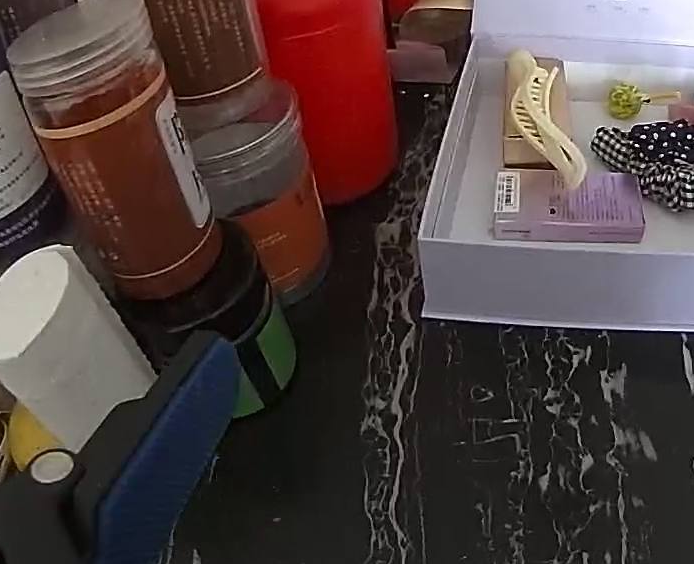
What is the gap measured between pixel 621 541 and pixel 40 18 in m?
0.33

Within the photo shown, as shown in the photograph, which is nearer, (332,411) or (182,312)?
(182,312)

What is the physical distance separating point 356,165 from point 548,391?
186mm

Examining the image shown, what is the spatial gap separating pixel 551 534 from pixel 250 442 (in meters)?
0.15

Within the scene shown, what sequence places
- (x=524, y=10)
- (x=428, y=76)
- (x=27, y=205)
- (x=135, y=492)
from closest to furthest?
(x=135, y=492) → (x=27, y=205) → (x=524, y=10) → (x=428, y=76)

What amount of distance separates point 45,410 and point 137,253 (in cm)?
7.6

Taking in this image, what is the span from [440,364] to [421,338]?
20 millimetres

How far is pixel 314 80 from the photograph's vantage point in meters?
0.33

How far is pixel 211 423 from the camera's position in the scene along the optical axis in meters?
0.11

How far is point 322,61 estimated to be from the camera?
32.9 cm

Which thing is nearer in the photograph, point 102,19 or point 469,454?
point 102,19

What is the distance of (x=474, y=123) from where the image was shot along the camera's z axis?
43.1 cm

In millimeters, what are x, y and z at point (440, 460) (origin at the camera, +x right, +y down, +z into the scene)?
(41, 85, 279)

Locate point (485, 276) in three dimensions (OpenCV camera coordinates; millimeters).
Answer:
(69, -2, 301)

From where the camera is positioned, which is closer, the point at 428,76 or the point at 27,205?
the point at 27,205

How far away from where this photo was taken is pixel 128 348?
0.25m

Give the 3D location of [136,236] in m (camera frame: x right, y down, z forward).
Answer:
(-0.086, -0.015, 0.239)

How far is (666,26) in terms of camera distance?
380mm

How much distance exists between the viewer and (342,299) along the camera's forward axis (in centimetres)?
35.5

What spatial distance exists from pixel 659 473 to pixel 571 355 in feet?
0.26

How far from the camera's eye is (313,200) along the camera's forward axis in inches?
13.15

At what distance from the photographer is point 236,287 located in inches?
10.50

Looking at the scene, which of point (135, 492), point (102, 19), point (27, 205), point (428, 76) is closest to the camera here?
point (135, 492)
